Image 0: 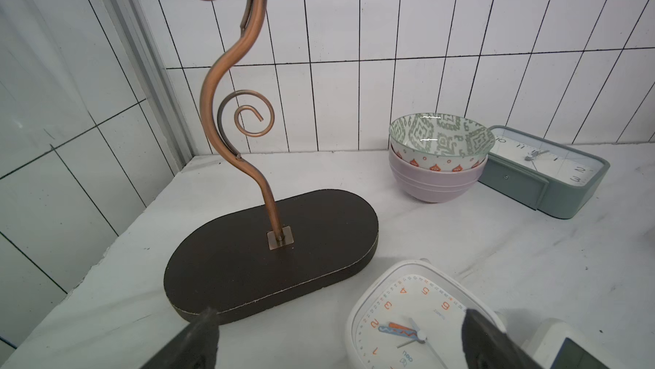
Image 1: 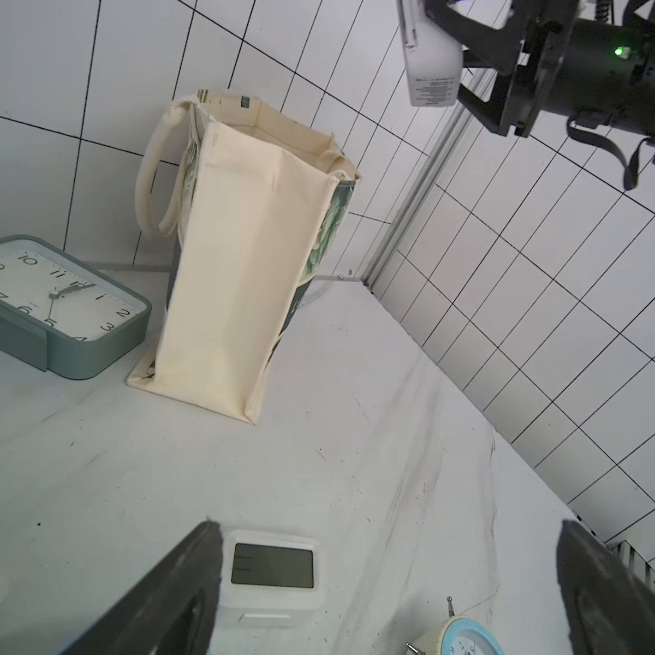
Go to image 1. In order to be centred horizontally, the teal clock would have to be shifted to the right.
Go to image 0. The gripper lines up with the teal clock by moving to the right.
